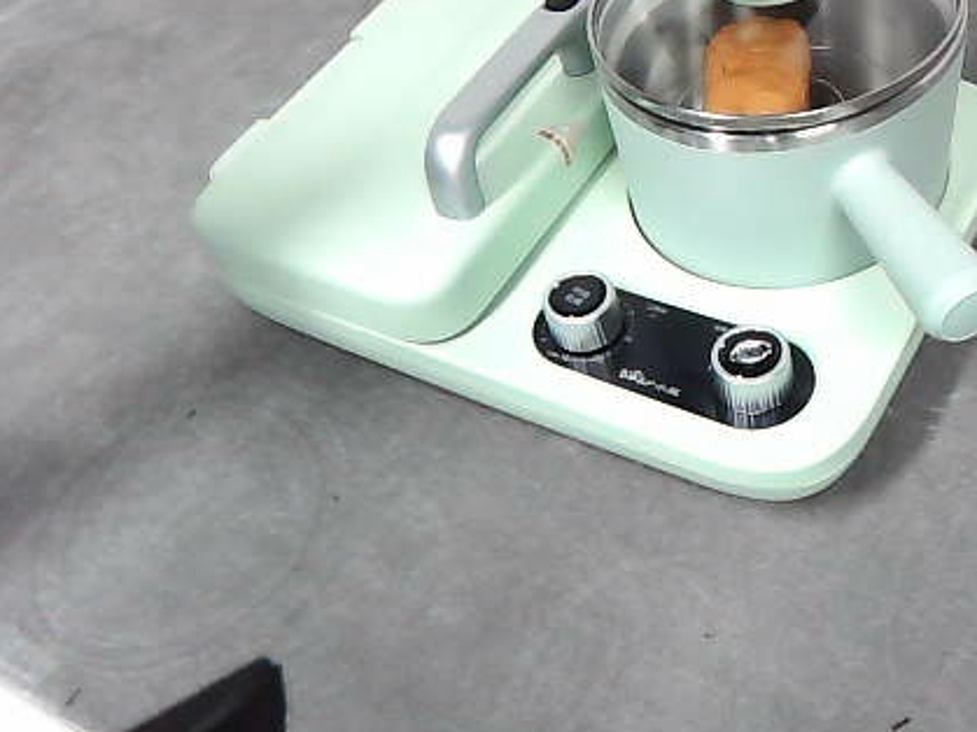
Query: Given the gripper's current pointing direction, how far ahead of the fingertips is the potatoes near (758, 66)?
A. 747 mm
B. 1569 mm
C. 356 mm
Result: C.
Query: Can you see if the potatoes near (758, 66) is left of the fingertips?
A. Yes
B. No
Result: B.
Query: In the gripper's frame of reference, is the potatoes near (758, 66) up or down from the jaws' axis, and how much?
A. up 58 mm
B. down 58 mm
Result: A.
